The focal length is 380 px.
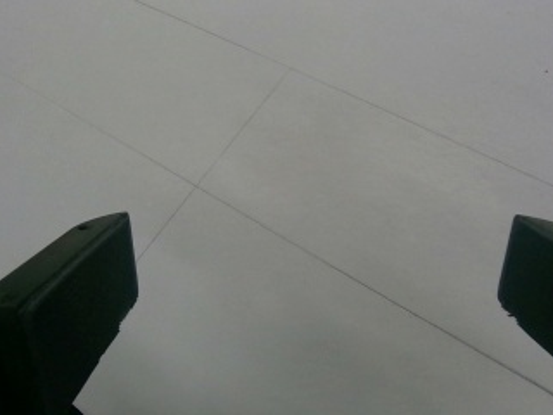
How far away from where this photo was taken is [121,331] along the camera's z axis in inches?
6.71

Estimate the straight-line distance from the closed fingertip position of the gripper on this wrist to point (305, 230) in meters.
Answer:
0.07

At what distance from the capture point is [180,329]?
169mm

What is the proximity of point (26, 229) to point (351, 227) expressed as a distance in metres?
0.17

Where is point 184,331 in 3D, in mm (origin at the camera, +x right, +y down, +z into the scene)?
(-41, 56, 169)

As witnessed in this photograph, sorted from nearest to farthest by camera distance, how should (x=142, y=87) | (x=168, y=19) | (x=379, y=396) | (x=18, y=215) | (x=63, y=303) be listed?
(x=63, y=303) → (x=379, y=396) → (x=18, y=215) → (x=142, y=87) → (x=168, y=19)

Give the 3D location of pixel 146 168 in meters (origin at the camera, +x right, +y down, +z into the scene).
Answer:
(-0.071, -0.021, 0.204)

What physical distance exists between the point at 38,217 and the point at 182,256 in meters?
0.08

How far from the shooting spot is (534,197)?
0.18 meters

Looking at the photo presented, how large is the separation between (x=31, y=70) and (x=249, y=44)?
5.50 inches

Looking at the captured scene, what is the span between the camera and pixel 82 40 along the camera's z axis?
247 mm

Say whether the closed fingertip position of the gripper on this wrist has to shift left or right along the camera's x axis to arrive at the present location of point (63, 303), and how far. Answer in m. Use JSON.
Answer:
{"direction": "left", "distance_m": 0.047}

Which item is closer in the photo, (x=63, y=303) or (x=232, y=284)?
(x=63, y=303)

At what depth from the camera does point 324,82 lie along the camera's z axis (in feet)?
0.72

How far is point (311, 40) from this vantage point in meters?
0.23

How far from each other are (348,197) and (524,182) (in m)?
0.09

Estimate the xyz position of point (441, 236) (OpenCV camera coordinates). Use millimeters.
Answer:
(79, 14, 179)

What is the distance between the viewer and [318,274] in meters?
0.17

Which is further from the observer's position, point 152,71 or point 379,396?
point 152,71

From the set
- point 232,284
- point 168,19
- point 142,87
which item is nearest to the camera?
point 232,284

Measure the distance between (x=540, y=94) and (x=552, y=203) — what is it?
0.225 feet

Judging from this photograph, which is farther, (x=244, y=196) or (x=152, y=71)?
(x=152, y=71)

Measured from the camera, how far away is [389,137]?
0.20 metres

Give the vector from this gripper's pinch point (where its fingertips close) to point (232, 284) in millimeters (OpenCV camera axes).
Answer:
(-31, 30, 64)

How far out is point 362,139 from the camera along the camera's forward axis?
0.20m

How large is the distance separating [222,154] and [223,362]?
105 mm

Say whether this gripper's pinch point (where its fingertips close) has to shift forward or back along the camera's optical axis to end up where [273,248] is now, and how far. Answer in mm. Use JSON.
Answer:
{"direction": "forward", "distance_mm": 69}
